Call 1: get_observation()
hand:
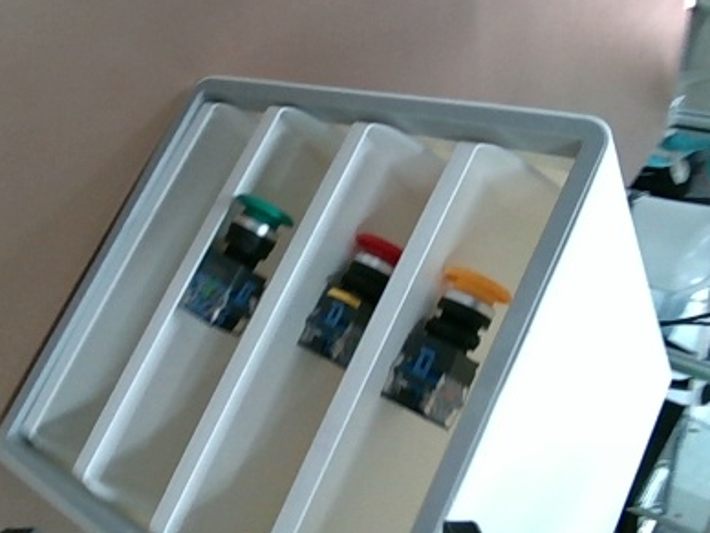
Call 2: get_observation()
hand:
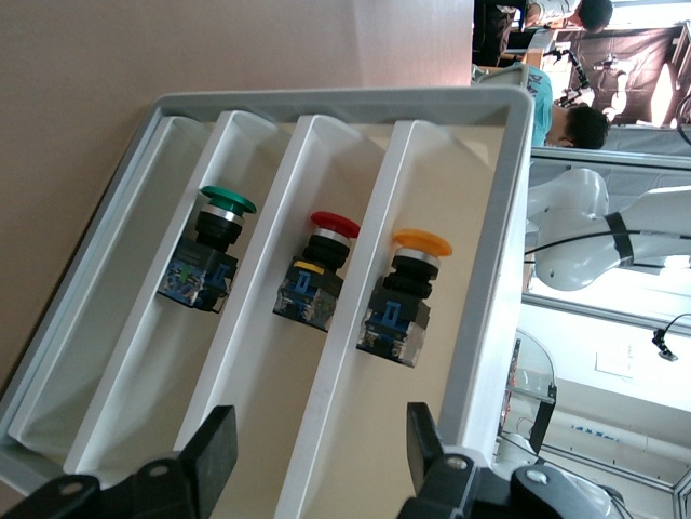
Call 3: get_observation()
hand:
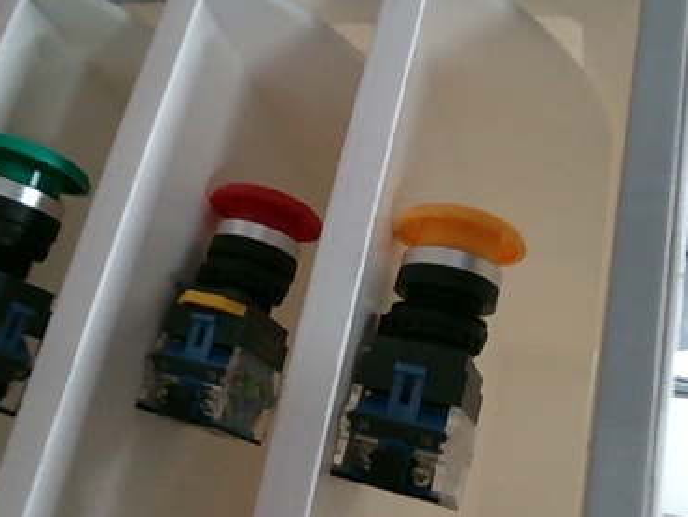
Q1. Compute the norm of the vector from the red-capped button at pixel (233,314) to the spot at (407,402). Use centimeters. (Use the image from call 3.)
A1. Approx. 6.0 centimeters

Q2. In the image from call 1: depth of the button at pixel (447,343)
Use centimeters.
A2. Approx. 36.4 centimeters

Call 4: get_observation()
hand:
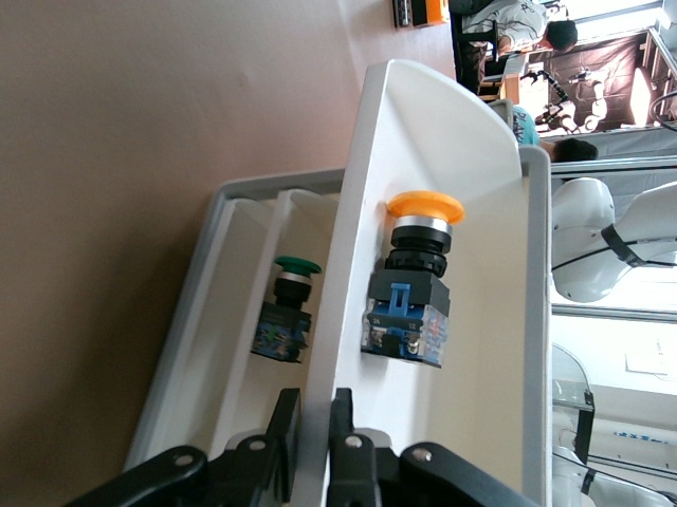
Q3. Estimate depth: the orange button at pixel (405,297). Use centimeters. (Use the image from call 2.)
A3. Approx. 24.0 centimeters

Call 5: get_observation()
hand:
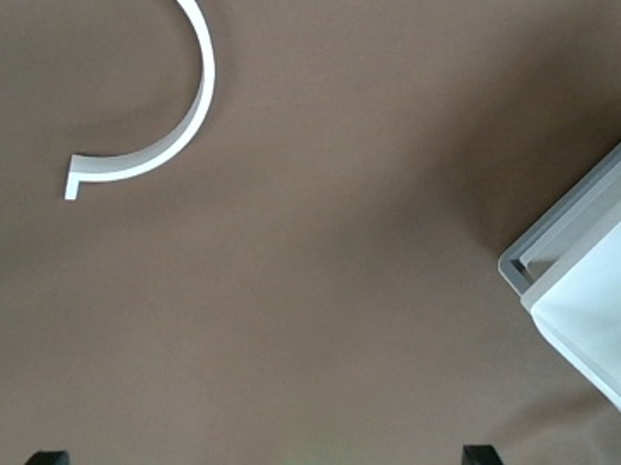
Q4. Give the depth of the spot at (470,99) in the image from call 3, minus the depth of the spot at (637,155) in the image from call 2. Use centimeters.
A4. -101.5 centimeters

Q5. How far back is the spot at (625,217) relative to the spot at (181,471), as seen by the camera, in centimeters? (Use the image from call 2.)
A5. Approx. 53.7 centimeters

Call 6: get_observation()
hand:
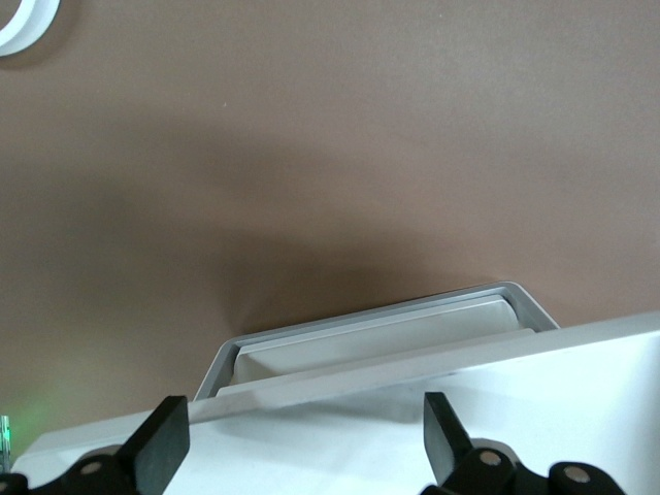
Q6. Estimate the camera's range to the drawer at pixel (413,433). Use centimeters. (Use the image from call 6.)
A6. Approx. 17.1 centimeters

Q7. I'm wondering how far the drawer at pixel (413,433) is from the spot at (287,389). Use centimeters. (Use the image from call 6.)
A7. Approx. 5.7 centimeters

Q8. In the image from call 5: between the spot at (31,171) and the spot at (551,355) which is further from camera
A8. The spot at (551,355)

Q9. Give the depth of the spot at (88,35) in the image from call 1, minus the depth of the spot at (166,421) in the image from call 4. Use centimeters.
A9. 9.5 centimeters

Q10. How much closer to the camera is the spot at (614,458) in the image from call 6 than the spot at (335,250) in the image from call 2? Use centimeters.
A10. 9.9 centimeters

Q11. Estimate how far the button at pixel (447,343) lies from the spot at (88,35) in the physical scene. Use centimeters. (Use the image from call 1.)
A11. Approx. 27.6 centimeters

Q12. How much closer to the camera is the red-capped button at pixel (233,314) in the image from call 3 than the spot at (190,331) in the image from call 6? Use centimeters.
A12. 19.0 centimeters

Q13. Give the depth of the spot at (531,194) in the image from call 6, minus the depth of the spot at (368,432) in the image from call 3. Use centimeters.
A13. 15.3 centimeters

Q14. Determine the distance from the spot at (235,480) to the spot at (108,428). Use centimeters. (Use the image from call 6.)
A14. Approx. 6.4 centimeters

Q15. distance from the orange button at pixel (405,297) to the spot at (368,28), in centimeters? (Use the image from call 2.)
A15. Approx. 54.3 centimeters

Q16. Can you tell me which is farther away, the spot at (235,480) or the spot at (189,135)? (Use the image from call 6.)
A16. The spot at (189,135)

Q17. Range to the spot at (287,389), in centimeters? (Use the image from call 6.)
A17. Approx. 17.3 centimeters

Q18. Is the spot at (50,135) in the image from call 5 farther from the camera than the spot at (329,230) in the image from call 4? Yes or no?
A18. Yes

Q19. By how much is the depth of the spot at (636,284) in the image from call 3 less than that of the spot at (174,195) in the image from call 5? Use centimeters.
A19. 36.4 centimeters

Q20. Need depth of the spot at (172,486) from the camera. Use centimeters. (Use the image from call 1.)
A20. Approx. 35.2 centimeters

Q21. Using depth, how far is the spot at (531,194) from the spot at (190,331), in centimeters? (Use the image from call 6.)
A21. Approx. 34.1 centimeters

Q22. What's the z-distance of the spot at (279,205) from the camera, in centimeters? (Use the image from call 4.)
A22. Approx. 34.4 centimeters

